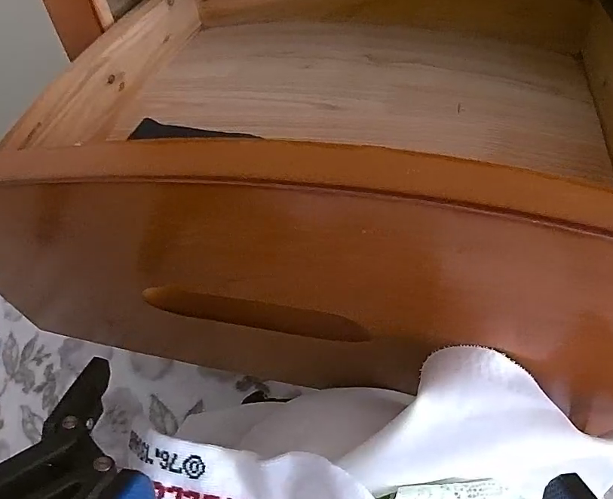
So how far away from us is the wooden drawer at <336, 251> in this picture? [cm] 13.2 centimeters.
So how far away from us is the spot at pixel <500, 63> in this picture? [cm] 31.7 centimeters.
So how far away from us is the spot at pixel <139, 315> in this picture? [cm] 21.0 centimeters.
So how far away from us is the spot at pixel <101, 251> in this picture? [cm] 16.8 centimeters.
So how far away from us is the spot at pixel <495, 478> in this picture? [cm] 13.7 centimeters.
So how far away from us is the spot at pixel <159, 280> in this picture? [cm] 17.6 centimeters.
